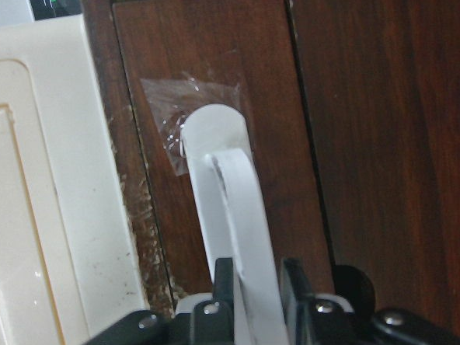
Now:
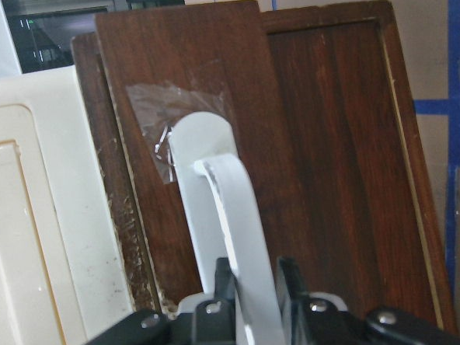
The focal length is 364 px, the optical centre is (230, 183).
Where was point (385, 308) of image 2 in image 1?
on the gripper
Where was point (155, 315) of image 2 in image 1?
on the gripper
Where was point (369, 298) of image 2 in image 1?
[433, 313]
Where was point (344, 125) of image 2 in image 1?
[415, 98]
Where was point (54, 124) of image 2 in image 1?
[56, 86]
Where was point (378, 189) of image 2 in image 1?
[452, 181]
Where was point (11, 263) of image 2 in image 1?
[2, 256]
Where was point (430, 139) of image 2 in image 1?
out of view
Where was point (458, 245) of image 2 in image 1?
out of view
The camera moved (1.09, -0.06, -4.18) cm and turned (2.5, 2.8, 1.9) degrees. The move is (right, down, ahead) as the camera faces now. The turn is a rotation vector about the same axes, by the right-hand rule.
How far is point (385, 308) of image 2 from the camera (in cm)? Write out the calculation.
Same point in image 1: it moves with the camera, so can't triangulate
Estimated depth ~ 10.7 cm
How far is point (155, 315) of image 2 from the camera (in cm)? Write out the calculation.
Same point in image 1: it moves with the camera, so can't triangulate
Estimated depth ~ 10.5 cm
